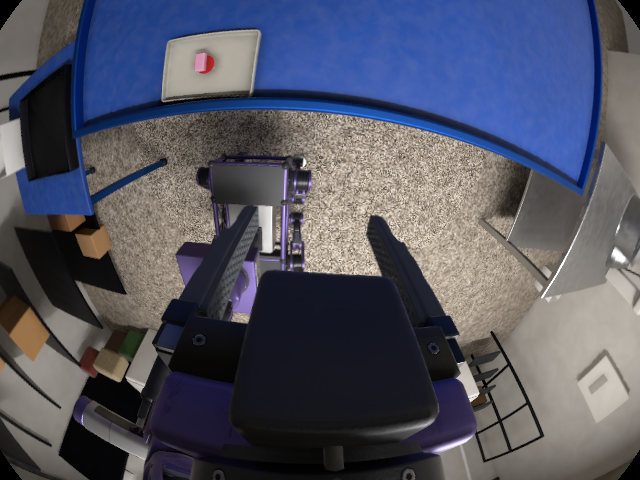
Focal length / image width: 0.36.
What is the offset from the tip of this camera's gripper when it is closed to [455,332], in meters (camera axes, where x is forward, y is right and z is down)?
(-0.095, 0.057, 0.050)

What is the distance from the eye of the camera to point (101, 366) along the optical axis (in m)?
1.40

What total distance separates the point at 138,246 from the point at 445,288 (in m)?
2.88

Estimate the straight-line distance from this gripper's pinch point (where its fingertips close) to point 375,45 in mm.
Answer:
537

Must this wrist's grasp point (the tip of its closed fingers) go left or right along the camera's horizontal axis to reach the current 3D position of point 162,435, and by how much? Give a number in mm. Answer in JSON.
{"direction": "left", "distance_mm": 30}

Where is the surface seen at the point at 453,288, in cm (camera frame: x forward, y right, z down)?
(197.2, 131.1, 47.6)

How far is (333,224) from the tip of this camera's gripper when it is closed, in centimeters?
142.0

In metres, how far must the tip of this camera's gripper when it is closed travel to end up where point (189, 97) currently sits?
0.54

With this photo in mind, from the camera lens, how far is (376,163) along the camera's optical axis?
4.487 ft

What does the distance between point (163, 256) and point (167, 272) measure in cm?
18.0

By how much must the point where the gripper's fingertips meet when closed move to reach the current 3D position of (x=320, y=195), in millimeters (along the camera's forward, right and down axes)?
(1303, 8, -273)

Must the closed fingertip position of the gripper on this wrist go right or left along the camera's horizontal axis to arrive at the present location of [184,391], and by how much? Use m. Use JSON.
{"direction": "left", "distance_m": 0.027}

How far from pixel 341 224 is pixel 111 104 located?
1.45m

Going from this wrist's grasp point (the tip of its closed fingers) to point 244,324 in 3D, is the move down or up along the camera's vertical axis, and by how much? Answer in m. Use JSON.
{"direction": "down", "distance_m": 0.039}

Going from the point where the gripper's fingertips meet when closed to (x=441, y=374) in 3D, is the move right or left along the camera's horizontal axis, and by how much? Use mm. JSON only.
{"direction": "right", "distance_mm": 38}

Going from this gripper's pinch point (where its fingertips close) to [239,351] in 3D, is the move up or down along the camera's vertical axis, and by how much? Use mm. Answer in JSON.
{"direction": "down", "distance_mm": 44}

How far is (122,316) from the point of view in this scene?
2.16 meters

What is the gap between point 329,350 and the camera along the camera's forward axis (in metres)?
0.03

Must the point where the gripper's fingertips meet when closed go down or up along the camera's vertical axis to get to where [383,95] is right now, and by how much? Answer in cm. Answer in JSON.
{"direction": "up", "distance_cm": 34.3}

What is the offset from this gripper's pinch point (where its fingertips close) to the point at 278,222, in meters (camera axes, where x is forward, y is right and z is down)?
(1.393, -0.280, -0.105)
